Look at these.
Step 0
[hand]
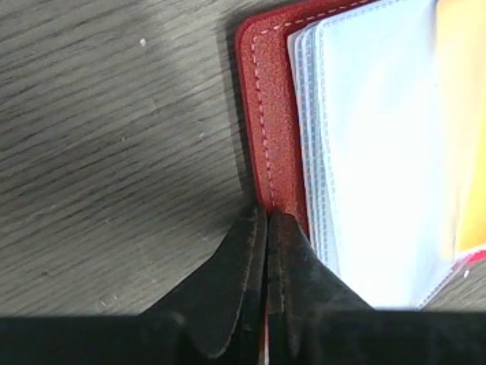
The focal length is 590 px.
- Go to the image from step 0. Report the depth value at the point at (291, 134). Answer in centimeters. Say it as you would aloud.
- Fourteen centimetres.
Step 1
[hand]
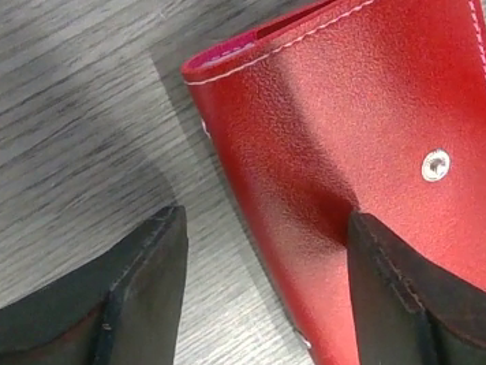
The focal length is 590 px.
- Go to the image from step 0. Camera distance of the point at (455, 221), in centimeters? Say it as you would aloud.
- Eighteen centimetres.
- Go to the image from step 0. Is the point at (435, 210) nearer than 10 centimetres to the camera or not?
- No.
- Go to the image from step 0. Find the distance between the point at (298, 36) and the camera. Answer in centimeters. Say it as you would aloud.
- Thirteen centimetres.
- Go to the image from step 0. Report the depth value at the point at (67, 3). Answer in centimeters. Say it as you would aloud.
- Eleven centimetres.
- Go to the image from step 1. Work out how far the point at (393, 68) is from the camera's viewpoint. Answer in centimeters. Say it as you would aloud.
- Fourteen centimetres.
